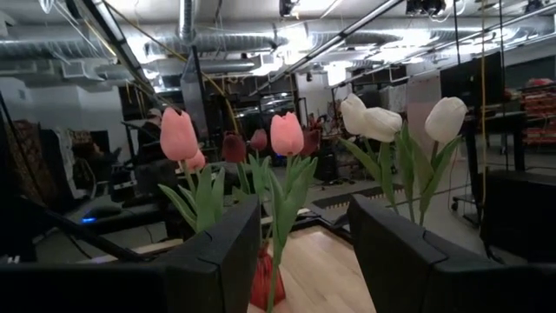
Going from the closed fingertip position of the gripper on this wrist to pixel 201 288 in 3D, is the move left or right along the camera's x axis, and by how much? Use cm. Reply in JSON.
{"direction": "left", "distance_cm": 2.4}

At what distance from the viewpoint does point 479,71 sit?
2.224 metres

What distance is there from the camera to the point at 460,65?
2430mm

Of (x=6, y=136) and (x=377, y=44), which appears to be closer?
(x=6, y=136)

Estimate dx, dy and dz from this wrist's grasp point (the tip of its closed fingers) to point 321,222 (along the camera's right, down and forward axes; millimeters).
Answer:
(109, 168, 707)

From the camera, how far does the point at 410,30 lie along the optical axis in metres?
4.939

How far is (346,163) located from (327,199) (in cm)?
122.9

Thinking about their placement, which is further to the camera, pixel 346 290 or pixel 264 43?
pixel 264 43

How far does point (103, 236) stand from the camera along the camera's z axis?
0.946m

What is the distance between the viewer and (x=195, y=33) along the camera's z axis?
156.66 inches

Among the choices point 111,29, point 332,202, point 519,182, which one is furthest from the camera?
point 332,202

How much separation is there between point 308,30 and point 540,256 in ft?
13.138

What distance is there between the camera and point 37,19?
3452mm

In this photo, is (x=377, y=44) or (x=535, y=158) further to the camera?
(x=377, y=44)

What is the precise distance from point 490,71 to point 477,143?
78.5 centimetres

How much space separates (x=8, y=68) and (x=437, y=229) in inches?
226.28

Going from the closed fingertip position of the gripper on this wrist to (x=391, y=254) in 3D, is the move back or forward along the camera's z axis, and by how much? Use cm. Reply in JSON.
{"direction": "back", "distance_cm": 3.5}

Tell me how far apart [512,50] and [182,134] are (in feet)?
21.265

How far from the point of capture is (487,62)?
2.176m

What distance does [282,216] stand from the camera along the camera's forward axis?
27.3 centimetres

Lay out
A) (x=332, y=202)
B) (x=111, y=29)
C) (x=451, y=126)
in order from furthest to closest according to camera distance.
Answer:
(x=332, y=202)
(x=111, y=29)
(x=451, y=126)

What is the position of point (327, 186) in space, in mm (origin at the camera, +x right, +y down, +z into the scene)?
(710, 442, 4314)

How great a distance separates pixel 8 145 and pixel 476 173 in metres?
3.208

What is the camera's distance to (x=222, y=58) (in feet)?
16.422

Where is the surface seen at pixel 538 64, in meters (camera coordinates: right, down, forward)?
(4.255, -1.528, 4.628)

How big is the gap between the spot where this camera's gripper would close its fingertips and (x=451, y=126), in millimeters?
233

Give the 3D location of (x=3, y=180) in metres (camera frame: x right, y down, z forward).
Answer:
(-0.564, 0.047, 0.571)
